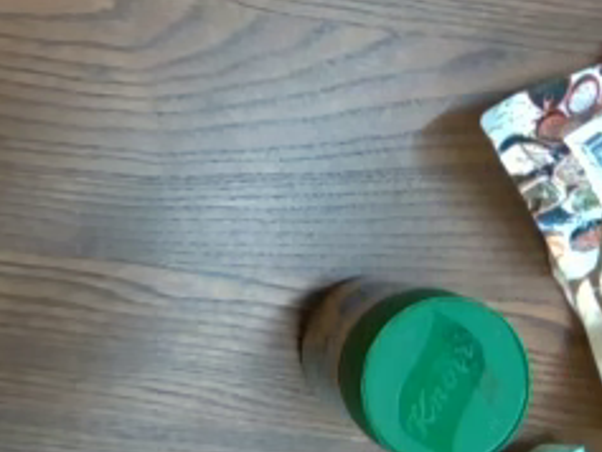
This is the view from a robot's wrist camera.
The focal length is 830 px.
- distance camera the spot at column 595, row 156
Use inches.
= 14.4
- distance camera the spot at column 247, row 161
Use inches.
= 15.0
- distance camera the spot at column 171, row 267
Use inches.
= 14.7
- distance camera the spot at column 11, row 13
Use inches.
= 13.8
- distance camera the spot at column 478, row 272
Use inches.
= 16.1
- distance camera the spot at column 163, row 382
Use inches.
= 14.7
- How far does the spot at column 595, row 156 sit from the spot at column 11, row 13? Use inches.
= 10.1
